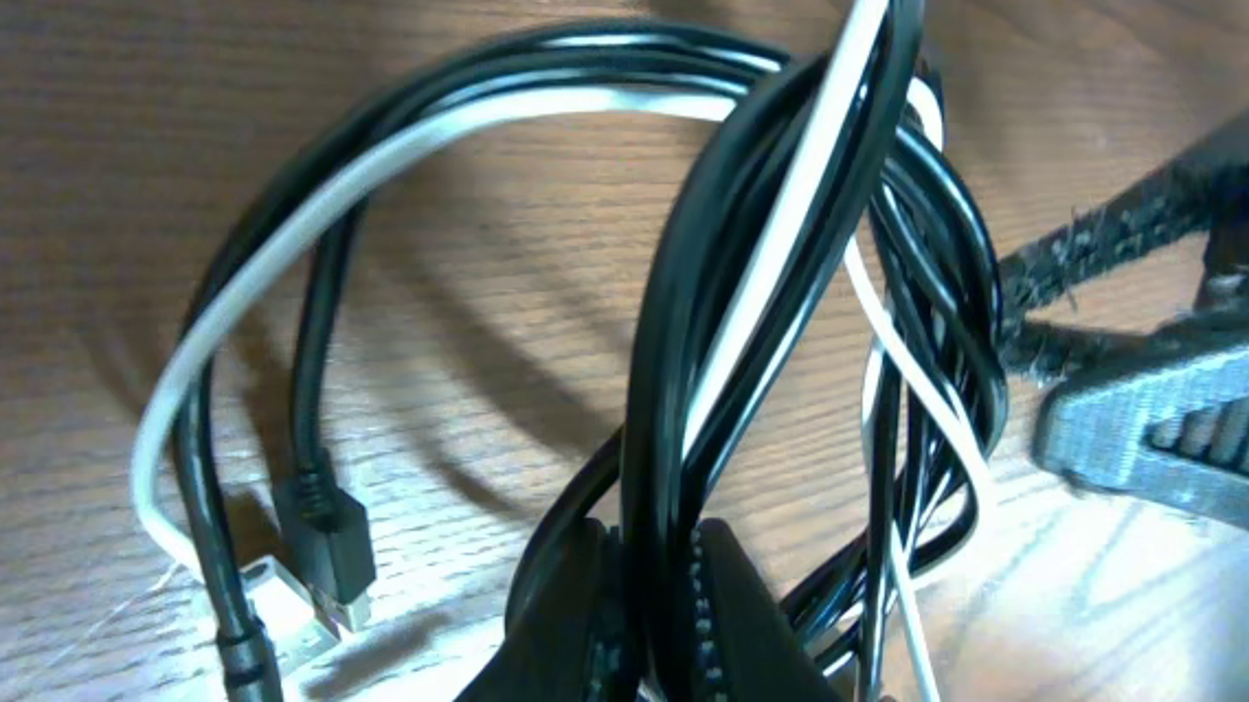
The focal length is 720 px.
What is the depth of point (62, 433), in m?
0.110
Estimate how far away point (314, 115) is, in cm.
12.6
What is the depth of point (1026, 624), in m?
0.276
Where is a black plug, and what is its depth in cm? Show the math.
Pixel: (325, 527)
Edges: (289, 478), (365, 593)
Apparent size = sqrt((365 - 289)^2 + (593 - 478)^2) = 138 px
Actual size: about 2.5 cm
Depth = focal length * actual size / apparent size = 720 * 2.5 / 138 = 13.0 cm
